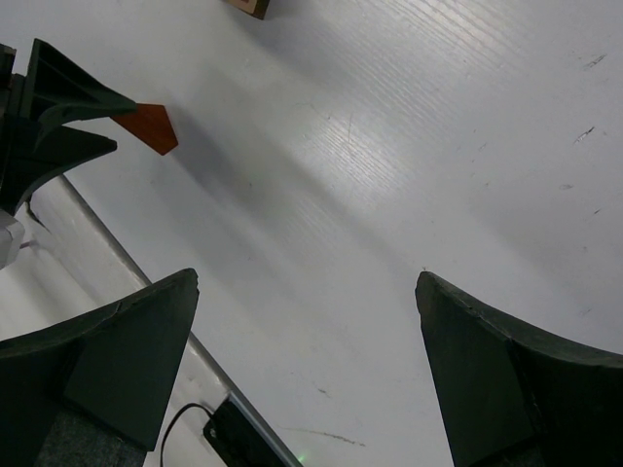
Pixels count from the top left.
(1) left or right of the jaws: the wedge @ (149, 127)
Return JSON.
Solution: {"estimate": "left"}
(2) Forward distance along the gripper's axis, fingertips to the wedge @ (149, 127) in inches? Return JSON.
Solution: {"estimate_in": 8.8}
